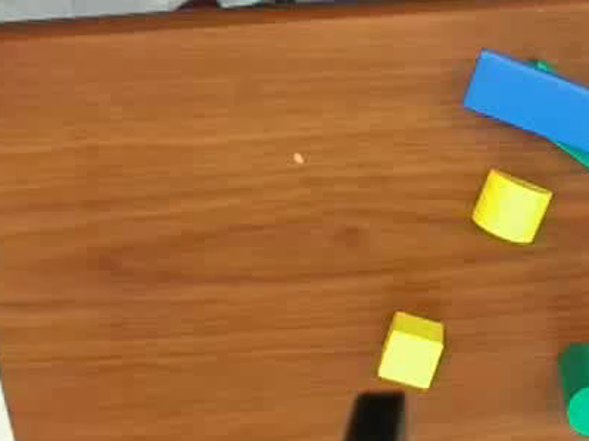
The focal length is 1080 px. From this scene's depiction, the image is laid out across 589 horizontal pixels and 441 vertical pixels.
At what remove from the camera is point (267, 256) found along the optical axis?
61.6 cm

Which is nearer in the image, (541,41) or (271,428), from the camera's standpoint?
(541,41)

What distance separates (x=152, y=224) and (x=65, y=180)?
50 millimetres

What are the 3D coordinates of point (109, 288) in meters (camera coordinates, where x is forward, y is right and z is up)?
(0.638, -0.100, -0.039)

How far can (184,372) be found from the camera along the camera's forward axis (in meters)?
0.645

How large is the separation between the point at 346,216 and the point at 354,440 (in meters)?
0.466

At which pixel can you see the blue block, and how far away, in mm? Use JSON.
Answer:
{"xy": [555, 108], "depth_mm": 513}

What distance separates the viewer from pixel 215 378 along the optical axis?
2.108 feet

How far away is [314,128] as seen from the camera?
0.590 meters

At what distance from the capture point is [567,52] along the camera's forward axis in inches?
21.68

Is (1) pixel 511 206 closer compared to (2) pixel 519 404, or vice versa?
(1) pixel 511 206

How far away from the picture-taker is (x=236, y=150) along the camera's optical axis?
23.69 inches

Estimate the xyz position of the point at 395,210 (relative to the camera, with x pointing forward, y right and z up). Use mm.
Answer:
(594, 55, 5)

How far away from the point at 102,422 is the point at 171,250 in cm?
11.8

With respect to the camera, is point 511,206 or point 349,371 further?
point 349,371

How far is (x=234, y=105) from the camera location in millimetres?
595

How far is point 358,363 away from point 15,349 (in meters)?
0.195

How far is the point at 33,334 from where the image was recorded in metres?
0.656
